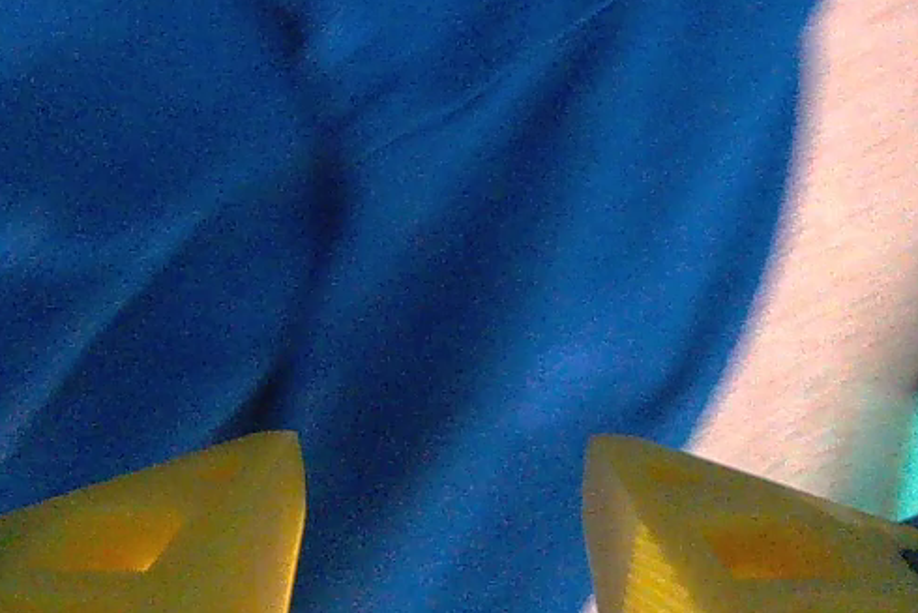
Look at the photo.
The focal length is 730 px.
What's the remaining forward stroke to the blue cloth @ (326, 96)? Still 1.7 in.
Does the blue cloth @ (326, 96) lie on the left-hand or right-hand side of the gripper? Left for the blue cloth @ (326, 96).
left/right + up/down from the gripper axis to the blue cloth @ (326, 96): Go 0.7 in to the left and 1.4 in up.
